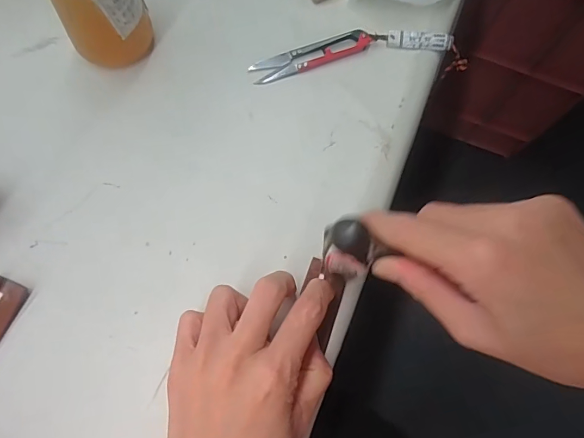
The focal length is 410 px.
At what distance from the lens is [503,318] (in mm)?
192

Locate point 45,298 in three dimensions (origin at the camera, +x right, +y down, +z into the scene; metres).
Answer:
(-0.171, 0.055, 0.286)

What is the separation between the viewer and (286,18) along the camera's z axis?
37.6cm

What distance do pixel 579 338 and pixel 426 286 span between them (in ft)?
0.228

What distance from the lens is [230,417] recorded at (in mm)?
216

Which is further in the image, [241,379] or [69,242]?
[69,242]

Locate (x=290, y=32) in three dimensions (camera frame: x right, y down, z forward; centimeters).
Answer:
(-0.2, -16.7, 37.0)

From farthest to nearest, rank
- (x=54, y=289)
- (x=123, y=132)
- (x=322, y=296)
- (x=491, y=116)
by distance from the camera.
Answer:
1. (x=491, y=116)
2. (x=123, y=132)
3. (x=54, y=289)
4. (x=322, y=296)

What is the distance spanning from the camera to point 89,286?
290 millimetres

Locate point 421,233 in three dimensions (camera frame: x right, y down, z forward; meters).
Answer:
(0.066, 0.008, 0.210)

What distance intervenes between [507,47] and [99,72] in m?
0.827

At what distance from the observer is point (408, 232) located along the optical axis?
21.5cm

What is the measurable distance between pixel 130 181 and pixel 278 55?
0.167 meters

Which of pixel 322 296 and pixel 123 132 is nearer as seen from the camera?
pixel 322 296

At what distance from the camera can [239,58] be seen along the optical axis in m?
0.360

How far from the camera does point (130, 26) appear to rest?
1.077 feet

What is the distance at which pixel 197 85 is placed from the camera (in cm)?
35.1

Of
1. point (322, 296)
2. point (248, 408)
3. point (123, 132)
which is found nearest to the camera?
point (248, 408)

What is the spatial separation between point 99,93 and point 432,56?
0.939ft

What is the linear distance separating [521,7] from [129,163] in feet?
2.646

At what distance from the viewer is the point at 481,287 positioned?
19.1 cm

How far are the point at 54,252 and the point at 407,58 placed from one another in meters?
0.324

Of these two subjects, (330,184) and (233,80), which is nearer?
(330,184)
